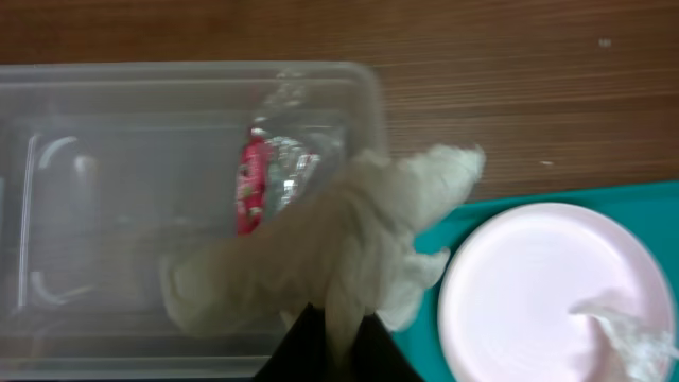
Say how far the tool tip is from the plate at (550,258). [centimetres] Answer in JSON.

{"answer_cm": 26.9}

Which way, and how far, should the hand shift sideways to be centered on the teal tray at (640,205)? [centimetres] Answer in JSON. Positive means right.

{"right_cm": 26.5}

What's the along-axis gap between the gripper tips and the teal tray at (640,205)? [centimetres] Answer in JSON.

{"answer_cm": 19.6}

